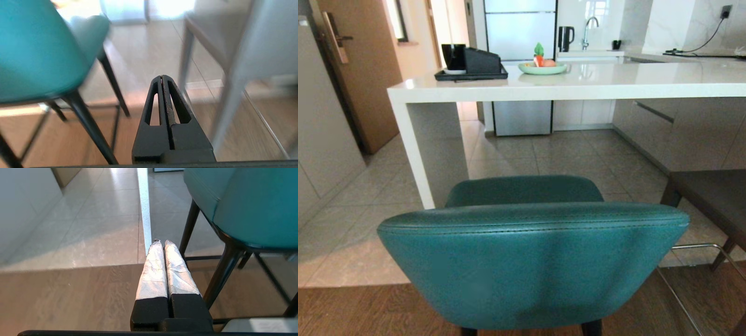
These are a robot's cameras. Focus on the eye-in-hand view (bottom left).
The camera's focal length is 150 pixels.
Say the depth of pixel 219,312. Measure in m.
0.768
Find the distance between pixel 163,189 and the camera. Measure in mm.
1774
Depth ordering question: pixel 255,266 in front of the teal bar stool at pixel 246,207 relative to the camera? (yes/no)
no
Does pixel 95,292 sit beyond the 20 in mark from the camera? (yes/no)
yes
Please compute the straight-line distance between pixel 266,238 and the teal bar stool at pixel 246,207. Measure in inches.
2.9
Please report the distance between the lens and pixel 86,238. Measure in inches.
47.9
